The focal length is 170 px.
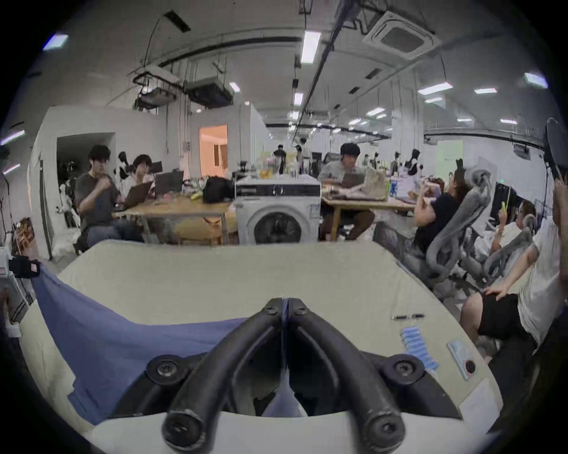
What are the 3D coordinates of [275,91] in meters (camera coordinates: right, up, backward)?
(-0.365, 5.942, -5.784)

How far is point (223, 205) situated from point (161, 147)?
5.783 metres

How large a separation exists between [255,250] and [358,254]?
0.518 meters

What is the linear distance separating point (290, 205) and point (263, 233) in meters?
0.297

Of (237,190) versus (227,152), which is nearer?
(237,190)

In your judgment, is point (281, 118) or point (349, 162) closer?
point (349, 162)

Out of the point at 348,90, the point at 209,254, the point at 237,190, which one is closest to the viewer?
the point at 209,254

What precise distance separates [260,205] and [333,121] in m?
7.790

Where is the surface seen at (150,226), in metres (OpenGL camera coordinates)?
(-1.234, 0.004, -1.244)

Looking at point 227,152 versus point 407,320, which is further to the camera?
point 227,152

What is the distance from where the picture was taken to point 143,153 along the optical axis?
3727 millimetres

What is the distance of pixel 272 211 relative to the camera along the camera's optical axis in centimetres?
114.3

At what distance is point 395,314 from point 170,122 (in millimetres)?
6903

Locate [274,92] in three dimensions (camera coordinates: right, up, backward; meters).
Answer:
(-0.417, 5.874, -5.834)

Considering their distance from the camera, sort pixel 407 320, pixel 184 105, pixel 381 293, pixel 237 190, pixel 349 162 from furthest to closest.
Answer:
pixel 184 105
pixel 349 162
pixel 237 190
pixel 381 293
pixel 407 320

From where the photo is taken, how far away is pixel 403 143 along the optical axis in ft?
14.404

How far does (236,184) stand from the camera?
108.5cm

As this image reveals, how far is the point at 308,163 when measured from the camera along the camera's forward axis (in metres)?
1.450

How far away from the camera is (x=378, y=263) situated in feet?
2.281

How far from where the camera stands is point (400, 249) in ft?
2.808

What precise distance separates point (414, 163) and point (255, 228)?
3.725 meters

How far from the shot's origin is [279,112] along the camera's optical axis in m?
6.382

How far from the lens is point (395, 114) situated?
14.158 feet
